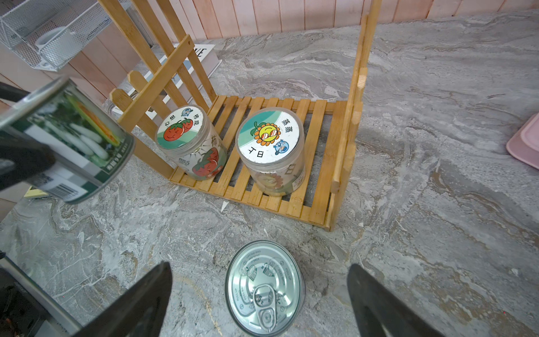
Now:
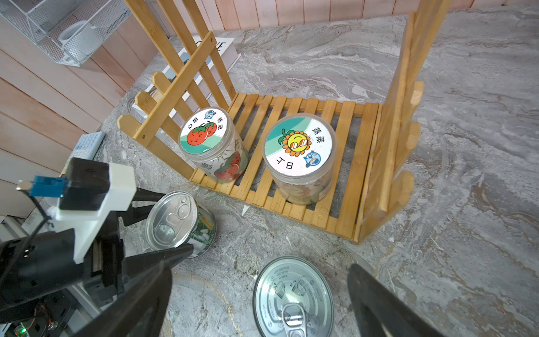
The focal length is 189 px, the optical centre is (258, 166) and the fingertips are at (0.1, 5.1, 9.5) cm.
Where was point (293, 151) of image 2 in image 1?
[264, 141]
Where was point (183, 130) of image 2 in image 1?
[160, 127]
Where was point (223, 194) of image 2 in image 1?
[203, 192]
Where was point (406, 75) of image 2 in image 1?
[358, 67]
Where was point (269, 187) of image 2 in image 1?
[246, 182]
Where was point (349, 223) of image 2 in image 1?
[321, 211]
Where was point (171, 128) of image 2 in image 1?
[148, 126]
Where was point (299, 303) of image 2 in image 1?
[270, 283]
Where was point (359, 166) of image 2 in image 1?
[330, 158]
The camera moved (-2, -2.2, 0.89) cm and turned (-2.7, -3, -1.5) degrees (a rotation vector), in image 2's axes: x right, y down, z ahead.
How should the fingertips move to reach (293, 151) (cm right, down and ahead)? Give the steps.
Match in image 1: (264, 141)
Lens distortion: small
Corrected for the turn = (264, 141) rotated by (2.7, 3, 1.5) degrees = (275, 132)
Shift in y = 132 − 151 = -19 px
Pixels from centre = 132 − 166 = -34 px
Depth = (focal length × move down − pixels from centre × move ahead) ÷ shift = (189 × (-2.2) − (-34) × 0.89) ÷ (-19) = (-415.8 − (-30.26)) ÷ (-19) = -385.54 ÷ (-19) = 20.3 cm
Right of the camera = (x − centre x) × depth ÷ focal length = (293 − 258) × 20.3 ÷ 189 = 3.8 cm
Down from the camera = (y − centre y) × depth ÷ focal length = (151 − 166) × 20.3 ÷ 189 = -1.6 cm
Offset = (right, down, depth) − fingertips = (3.8, -1.6, 20.3) − (0.1, 5.1, 9.5) = (3.7, -6.7, 10.8) cm
Between the fingers? no
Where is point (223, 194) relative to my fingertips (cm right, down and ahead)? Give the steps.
Match in image 1: (203, 192)
Lens distortion: small
Corrected for the turn = (203, 192) rotated by (2.7, 3, 1.5) degrees = (213, 181)
Shift in y = 181 − 194 = -13 px
Pixels from centre = 181 − 166 = 15 px
Depth = (focal length × move down − pixels from centre × move ahead) ÷ shift = (189 × (-2.2) − 15 × 0.89) ÷ (-13) = (-415.8 − 13.35) ÷ (-13) = -429.15 ÷ (-13) = 33.0 cm
Right of the camera ≈ -6.1 cm
Down from the camera ≈ 4.7 cm
Offset = (right, down, depth) − fingertips = (-6.1, 4.7, 33.0) − (0.1, 5.1, 9.5) = (-6.2, -0.4, 23.5) cm
Between the fingers? no
